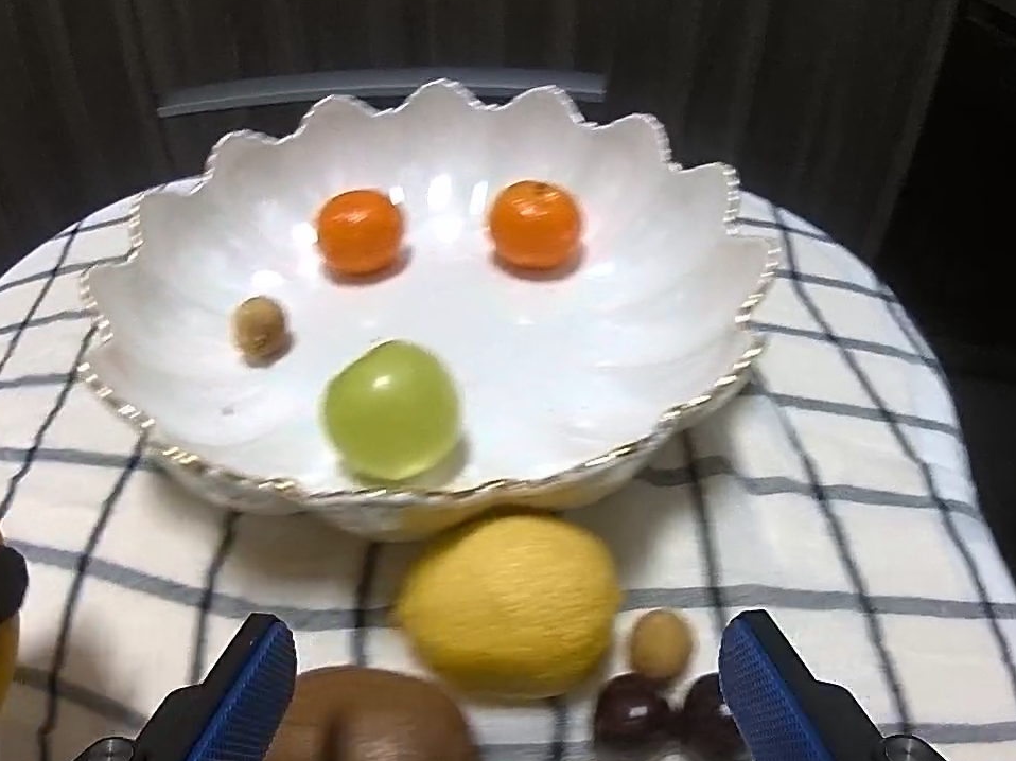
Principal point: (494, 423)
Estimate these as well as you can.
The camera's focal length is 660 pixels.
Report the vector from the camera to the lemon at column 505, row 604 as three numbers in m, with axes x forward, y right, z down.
(0.165, 0.000, 0.042)
